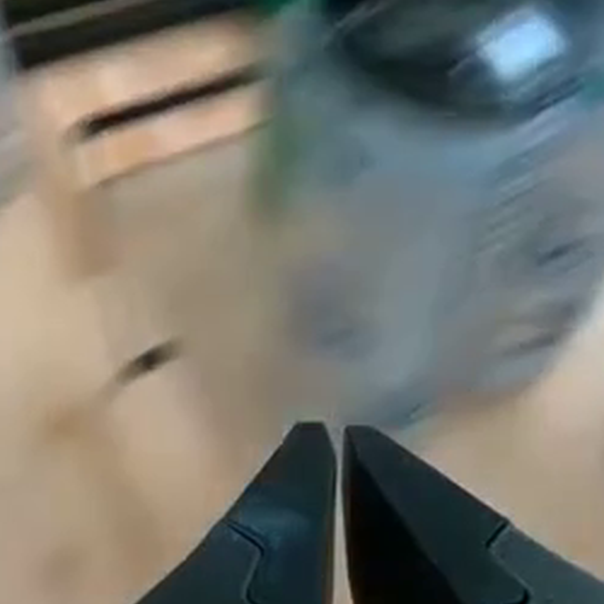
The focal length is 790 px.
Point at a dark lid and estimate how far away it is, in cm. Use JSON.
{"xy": [462, 39], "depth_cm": 15.0}
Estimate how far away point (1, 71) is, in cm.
45.4
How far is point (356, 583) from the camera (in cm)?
9.4
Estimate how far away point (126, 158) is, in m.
0.55
